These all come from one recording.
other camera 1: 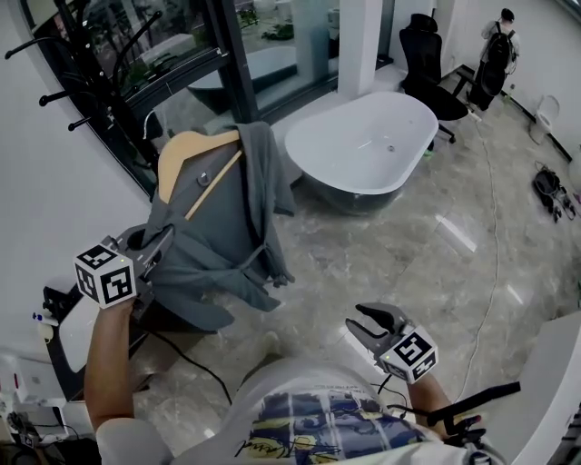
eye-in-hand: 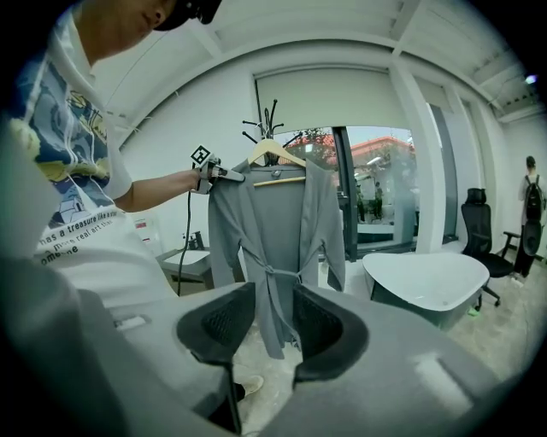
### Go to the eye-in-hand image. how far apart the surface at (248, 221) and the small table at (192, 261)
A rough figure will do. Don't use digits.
Seventy-seven centimetres

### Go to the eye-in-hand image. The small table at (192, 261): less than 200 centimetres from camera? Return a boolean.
True

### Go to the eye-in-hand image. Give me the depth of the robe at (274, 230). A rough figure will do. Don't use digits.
Forty-four centimetres

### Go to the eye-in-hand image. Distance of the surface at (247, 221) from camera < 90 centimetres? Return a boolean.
True

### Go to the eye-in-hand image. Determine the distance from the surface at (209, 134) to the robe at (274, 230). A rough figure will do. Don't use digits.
One hundred fourteen centimetres

